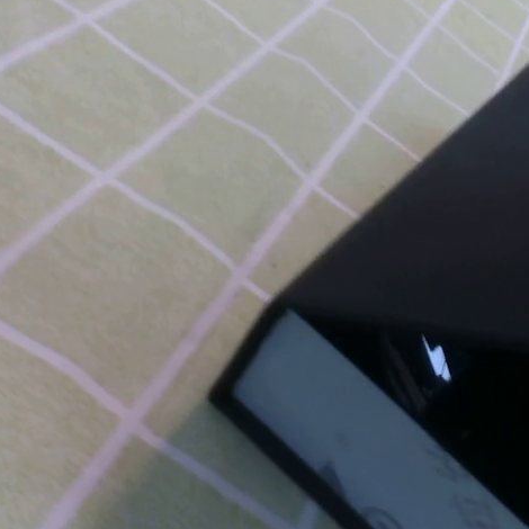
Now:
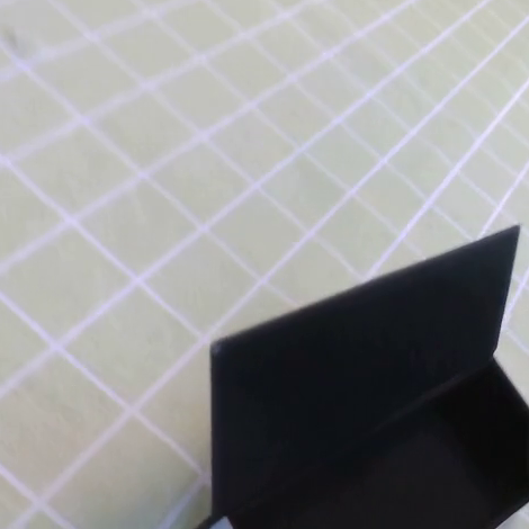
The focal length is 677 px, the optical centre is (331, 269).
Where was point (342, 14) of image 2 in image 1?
out of view
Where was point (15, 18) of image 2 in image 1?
out of view
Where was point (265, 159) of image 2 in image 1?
out of view
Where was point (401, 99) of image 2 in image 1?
out of view
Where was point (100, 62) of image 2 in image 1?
out of view
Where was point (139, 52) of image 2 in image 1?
out of view
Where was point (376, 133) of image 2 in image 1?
out of view
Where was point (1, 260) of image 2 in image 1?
out of view
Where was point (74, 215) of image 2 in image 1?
out of view
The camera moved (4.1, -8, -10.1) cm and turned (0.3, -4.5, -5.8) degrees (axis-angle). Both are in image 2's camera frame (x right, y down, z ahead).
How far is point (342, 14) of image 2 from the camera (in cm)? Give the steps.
Match in image 1: out of view, so can't triangulate
Depth ≈ 51.3 cm
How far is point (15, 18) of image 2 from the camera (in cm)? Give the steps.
Match in image 1: out of view, so can't triangulate
Depth ≈ 36.7 cm
